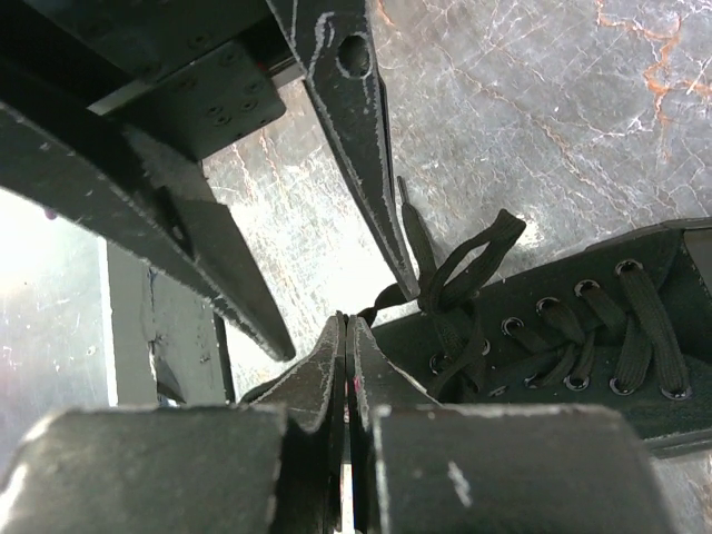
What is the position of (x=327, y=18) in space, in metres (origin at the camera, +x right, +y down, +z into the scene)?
(-0.005, -0.050, 0.087)

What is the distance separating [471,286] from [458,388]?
0.040m

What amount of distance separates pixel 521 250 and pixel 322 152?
0.498 ft

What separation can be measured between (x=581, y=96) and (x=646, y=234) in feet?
0.313

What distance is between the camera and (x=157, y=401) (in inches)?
13.09

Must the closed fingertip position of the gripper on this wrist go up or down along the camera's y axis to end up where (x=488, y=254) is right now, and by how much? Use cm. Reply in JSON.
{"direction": "up", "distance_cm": 2.6}

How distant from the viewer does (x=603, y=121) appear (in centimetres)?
22.2

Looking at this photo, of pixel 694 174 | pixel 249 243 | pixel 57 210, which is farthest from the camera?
pixel 249 243

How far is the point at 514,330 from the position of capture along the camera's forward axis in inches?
6.99

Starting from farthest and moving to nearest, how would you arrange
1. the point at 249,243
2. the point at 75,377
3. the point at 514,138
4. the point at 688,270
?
the point at 75,377
the point at 249,243
the point at 514,138
the point at 688,270

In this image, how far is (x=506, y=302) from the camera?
0.608 feet

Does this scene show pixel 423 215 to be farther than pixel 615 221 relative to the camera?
Yes

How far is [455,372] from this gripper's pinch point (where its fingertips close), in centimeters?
4.4

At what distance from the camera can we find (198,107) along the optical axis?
0.129 metres

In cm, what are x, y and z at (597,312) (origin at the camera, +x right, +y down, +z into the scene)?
(9.4, 1.7, 16.7)

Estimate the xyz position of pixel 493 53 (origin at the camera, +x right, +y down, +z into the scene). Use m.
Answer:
(0.083, -0.127, 0.257)

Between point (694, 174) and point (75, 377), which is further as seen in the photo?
point (75, 377)

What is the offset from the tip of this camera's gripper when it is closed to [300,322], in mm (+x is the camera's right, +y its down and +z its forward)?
(-33, 15, 140)

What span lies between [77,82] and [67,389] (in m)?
0.371

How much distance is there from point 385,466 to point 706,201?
9.11 inches

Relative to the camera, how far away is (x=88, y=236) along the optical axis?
41.6 cm

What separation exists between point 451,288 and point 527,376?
0.151 feet

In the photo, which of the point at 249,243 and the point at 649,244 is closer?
the point at 649,244

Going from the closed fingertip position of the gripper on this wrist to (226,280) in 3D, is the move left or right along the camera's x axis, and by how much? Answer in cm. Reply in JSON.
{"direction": "left", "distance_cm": 3.6}

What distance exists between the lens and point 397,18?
29.4cm

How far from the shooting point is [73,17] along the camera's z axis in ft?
0.280

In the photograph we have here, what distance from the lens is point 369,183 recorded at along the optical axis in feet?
0.379
